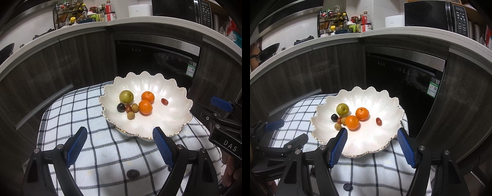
The scene depth at the surface at (334, 66) is sixty-three centimetres.
The red grape at pixel (378, 121) and the green fruit at pixel (342, 109) are thirteen centimetres apart.
The estimated depth of the green fruit at pixel (342, 109) from the camera is thirty-one centimetres.
The distance from the camera to the red grape at pixel (378, 121) comes out to twenty-nine centimetres.
The depth of the surface at (318, 50) is forty-nine centimetres.
Comparing the surface at (380, 57) with the white scalloped bowl at pixel (371, 143), the nearer to the camera is the white scalloped bowl at pixel (371, 143).
In the real scene, the white scalloped bowl at pixel (371, 143) and the surface at (334, 66) are separated by sixty-three centimetres, point to point.
